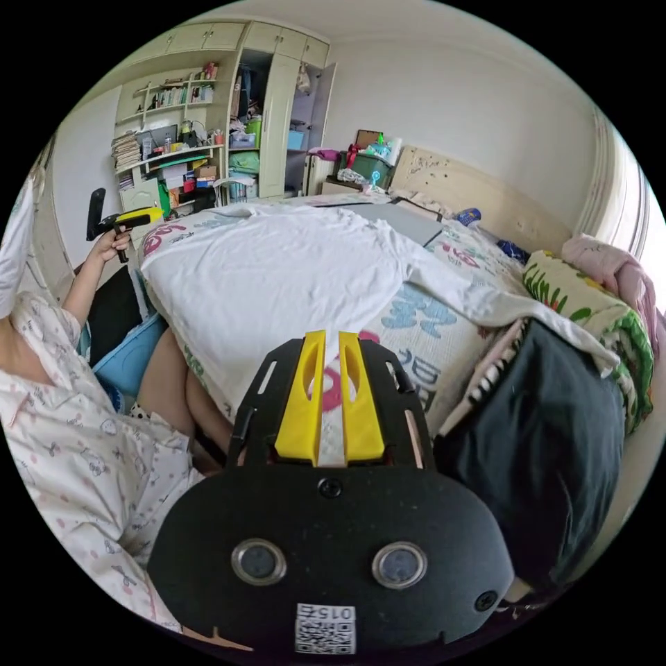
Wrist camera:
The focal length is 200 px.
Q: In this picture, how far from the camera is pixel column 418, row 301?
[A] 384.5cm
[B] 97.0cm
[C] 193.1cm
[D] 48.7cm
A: D
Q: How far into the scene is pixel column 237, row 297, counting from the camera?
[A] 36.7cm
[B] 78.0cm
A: A
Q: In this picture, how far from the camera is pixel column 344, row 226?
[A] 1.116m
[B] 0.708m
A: B
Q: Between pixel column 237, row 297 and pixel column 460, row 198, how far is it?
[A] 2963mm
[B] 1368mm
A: A
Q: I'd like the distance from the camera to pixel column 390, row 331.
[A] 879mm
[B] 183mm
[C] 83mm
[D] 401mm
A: D
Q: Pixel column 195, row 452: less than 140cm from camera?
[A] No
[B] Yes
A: B
